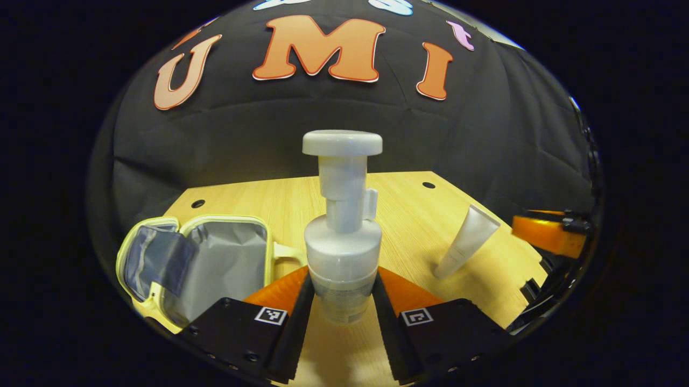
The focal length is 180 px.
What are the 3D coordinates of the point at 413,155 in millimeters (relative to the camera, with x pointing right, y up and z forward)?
(304, 202, 684)

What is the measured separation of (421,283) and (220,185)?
75.7cm

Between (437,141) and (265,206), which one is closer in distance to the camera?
(265,206)

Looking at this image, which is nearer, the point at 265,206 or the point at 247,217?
the point at 247,217

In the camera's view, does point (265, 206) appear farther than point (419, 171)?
No

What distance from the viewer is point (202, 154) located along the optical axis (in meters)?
0.451

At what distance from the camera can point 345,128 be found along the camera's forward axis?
537mm

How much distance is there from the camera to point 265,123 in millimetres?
455

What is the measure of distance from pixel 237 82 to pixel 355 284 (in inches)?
23.13

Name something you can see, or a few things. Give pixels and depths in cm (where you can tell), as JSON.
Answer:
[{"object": "white tube", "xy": [466, 242]}, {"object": "wooden table", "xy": [409, 214], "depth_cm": 47.2}, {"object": "white pump bottle", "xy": [342, 236], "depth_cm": 9.2}, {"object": "yellow case", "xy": [215, 263], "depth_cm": 26.4}]

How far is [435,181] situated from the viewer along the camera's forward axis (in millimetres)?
681

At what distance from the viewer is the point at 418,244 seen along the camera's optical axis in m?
0.367

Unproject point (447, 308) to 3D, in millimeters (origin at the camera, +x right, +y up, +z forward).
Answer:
(55, -68, 60)

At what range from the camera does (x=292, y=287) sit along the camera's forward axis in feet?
0.335

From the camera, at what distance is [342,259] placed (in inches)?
3.38

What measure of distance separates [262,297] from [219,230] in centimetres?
32.9

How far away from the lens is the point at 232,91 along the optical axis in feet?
1.102

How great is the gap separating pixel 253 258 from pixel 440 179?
791mm
